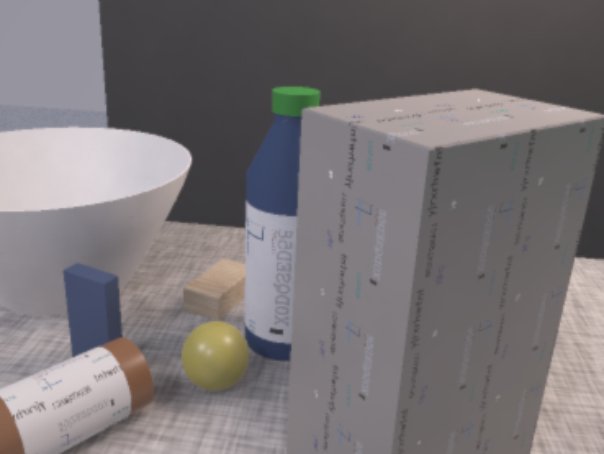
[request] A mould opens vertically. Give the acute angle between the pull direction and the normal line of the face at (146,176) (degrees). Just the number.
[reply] 63
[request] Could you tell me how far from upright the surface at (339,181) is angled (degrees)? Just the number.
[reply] 0
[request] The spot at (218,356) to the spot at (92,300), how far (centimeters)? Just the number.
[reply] 9
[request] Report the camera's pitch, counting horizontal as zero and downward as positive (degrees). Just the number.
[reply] 23
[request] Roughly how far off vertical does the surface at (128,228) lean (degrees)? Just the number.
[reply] 26
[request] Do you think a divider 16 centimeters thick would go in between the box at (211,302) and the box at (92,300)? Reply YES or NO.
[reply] NO
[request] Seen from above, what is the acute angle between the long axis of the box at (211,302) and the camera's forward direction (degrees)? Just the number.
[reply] 23
